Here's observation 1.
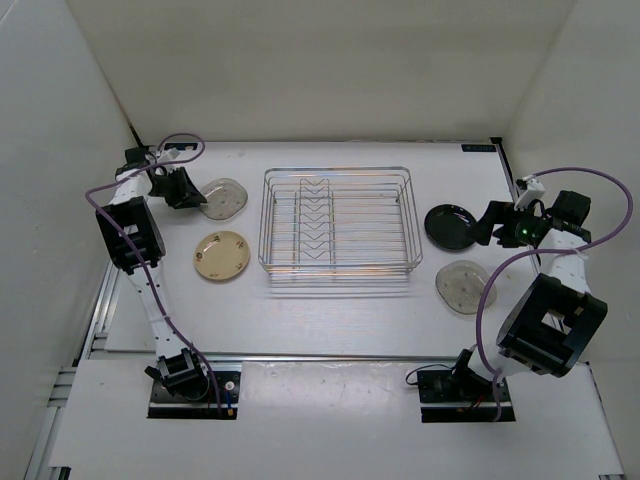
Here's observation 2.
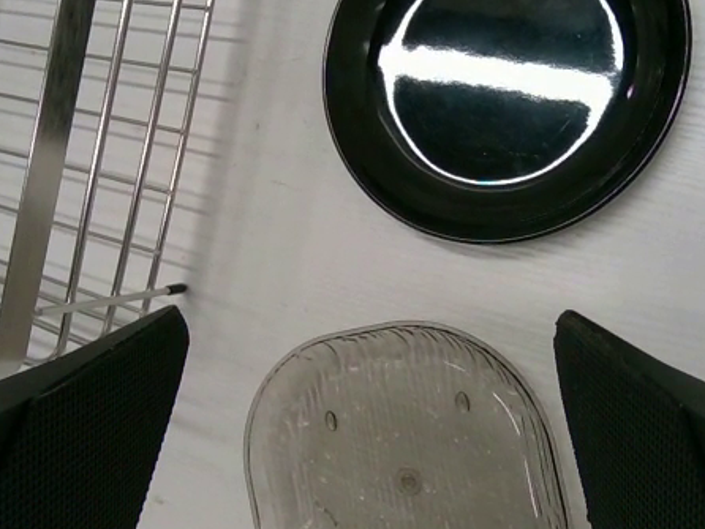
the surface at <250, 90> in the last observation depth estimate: 31.7 cm
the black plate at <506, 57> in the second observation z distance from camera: 25.1 cm
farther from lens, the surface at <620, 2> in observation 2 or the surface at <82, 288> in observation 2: the surface at <82, 288> in observation 2
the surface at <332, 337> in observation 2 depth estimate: 27.6 cm
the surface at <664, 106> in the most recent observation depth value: 21.8 cm
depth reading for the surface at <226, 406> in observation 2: 32.5 cm
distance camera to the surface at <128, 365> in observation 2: 12.1 cm
